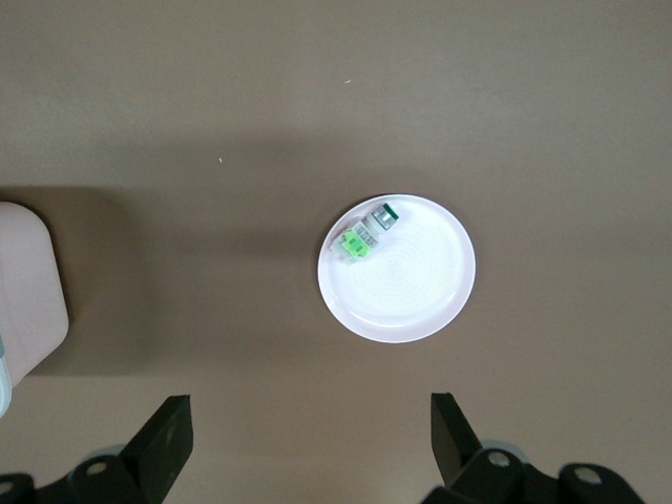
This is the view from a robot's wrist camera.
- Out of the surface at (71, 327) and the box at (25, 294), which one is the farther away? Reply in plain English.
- The surface at (71, 327) is the farther one.
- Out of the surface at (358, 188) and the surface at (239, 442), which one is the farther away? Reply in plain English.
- The surface at (239, 442) is the farther one.
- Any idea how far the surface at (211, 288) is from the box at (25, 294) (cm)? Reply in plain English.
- Close to 19.3 centimetres.
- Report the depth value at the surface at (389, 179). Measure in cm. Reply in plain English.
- Looks like 46.8 centimetres.
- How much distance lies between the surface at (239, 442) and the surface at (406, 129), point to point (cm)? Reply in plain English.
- approx 47.8 centimetres
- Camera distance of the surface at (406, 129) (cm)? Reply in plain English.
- 45.2 centimetres from the camera.
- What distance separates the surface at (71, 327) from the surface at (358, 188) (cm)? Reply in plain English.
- I get 41.9 centimetres.
